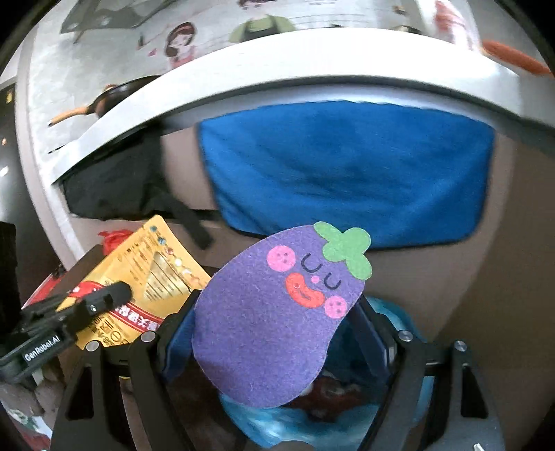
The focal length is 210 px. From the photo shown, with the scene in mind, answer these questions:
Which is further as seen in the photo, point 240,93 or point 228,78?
point 240,93

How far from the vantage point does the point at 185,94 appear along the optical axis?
0.195 m

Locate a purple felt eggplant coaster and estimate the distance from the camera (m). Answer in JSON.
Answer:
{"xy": [277, 312], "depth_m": 0.090}

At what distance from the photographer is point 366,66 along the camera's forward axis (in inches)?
5.21

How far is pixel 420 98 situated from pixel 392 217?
14.0 cm

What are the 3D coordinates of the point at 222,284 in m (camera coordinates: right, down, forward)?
(-0.026, 0.024, 0.098)

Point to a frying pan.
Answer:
(103, 100)

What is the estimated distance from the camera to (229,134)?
22.5 cm

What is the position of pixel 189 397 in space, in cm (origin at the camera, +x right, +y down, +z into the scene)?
(-11.6, 21.6, 20.6)

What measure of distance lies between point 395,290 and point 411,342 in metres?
0.259

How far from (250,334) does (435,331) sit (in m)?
0.425

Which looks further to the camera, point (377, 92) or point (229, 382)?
point (377, 92)

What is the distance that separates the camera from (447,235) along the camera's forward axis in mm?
202

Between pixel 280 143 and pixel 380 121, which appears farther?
pixel 280 143

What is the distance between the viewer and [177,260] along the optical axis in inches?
7.02

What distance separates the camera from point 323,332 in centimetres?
8.5

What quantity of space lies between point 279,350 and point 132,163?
1.258ft

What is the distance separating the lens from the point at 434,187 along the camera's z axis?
0.180 metres

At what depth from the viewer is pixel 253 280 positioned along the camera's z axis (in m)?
0.098
